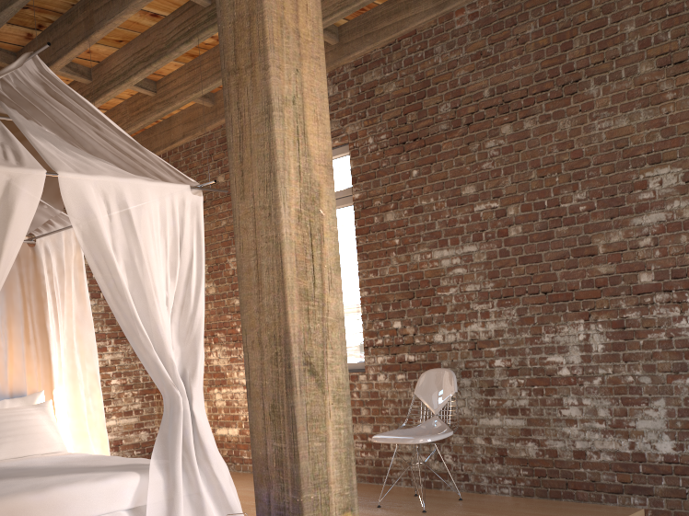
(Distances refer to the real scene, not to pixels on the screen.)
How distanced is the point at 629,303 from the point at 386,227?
2.02 metres

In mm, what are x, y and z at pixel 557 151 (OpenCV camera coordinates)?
(1327, -661, 5150)

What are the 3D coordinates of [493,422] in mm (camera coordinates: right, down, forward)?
(1016, 1117, 5410)

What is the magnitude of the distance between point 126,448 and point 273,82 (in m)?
5.97

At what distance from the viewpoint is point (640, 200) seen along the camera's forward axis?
4.74 meters

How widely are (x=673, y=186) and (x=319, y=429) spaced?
9.04 ft

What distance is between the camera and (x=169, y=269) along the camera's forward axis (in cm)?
466

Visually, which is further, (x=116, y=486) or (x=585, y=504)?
(x=585, y=504)

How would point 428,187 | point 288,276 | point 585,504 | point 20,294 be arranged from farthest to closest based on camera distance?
point 20,294, point 428,187, point 585,504, point 288,276

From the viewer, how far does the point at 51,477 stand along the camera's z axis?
4.48 metres

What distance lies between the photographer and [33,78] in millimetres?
4431

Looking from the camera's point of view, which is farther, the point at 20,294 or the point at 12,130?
the point at 20,294

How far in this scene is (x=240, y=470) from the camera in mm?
7364

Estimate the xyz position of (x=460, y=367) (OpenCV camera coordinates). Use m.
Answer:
(0.81, 0.77, 5.62)

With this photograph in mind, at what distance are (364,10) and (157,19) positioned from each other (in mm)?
1476

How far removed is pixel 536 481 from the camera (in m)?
5.15

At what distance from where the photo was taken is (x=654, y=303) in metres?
4.65

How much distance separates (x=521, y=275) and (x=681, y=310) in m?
1.09

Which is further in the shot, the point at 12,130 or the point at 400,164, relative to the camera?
the point at 400,164

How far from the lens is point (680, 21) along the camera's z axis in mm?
4633

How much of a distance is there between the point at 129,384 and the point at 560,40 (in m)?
5.31

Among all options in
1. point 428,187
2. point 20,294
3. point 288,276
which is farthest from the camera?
point 20,294

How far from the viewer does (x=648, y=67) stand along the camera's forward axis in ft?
15.6
